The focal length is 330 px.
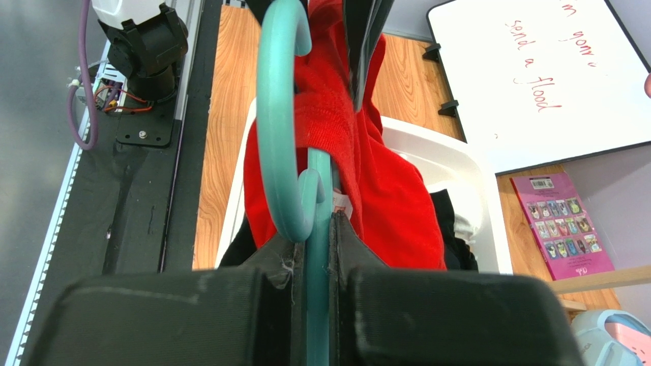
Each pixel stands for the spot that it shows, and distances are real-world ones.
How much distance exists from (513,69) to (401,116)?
0.228 m

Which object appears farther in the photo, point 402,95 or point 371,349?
point 402,95

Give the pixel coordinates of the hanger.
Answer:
(275, 115)

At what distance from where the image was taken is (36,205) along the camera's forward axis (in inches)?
15.66

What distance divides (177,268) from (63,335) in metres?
0.427

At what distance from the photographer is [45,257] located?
378mm

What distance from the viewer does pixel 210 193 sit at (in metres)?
0.465

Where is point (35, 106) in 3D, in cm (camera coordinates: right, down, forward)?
(-39.6, -10.4, 44.9)

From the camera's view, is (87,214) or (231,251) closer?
(231,251)

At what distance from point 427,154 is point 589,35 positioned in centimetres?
42.9

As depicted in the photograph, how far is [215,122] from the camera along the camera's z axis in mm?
515

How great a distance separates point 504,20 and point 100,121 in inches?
29.34

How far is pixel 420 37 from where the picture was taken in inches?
29.24

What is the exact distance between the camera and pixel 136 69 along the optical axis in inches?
16.00

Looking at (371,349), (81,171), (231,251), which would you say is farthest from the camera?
(81,171)

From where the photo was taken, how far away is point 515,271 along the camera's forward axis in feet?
1.768

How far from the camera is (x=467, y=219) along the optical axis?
0.408m

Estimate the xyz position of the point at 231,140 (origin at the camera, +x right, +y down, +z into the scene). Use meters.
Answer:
(-0.139, -0.064, 0.508)

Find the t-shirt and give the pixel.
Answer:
(389, 191)
